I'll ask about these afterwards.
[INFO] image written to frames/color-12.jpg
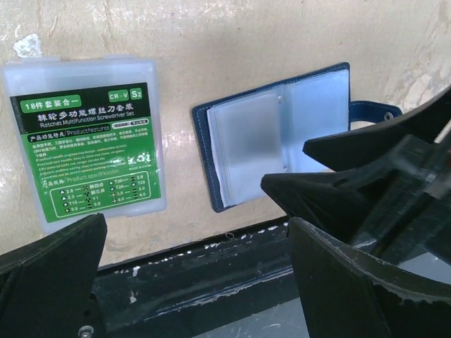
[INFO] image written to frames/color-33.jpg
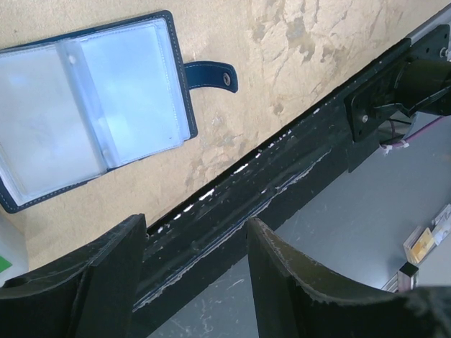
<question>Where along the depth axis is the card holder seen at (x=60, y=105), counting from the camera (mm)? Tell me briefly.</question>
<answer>207mm, roughly.</answer>
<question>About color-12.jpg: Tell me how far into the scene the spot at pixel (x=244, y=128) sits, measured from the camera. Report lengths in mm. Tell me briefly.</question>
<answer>The spot at pixel (x=244, y=128) sits about 266mm away.</answer>
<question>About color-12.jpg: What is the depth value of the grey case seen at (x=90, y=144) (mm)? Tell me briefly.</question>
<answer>The depth is 185mm.</answer>
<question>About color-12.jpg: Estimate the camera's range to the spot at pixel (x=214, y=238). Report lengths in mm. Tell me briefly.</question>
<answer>It's roughly 306mm from the lens.</answer>
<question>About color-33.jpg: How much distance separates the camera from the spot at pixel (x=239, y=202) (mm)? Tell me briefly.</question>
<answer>Roughly 337mm.</answer>
